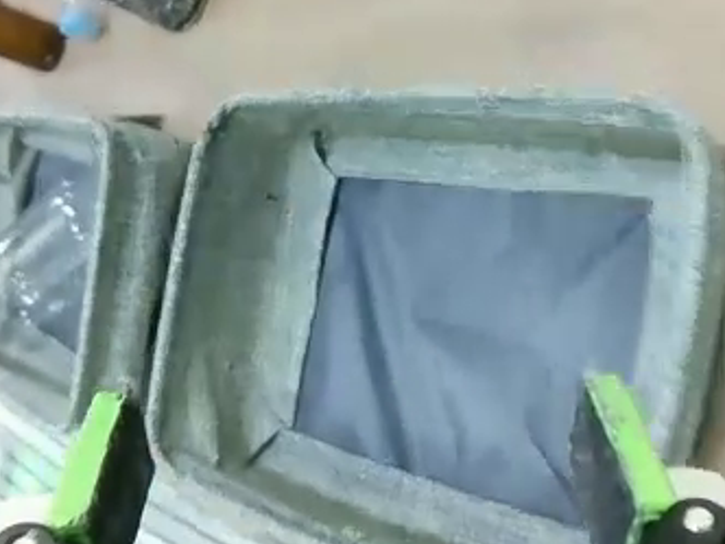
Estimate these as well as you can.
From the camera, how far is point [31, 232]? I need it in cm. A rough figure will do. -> 61 cm
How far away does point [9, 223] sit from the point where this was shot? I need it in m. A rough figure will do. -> 0.70 m
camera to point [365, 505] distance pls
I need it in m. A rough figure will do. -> 0.43 m
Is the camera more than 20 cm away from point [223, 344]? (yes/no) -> yes
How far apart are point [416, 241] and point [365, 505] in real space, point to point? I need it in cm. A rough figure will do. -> 15 cm
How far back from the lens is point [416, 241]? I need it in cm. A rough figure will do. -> 44 cm
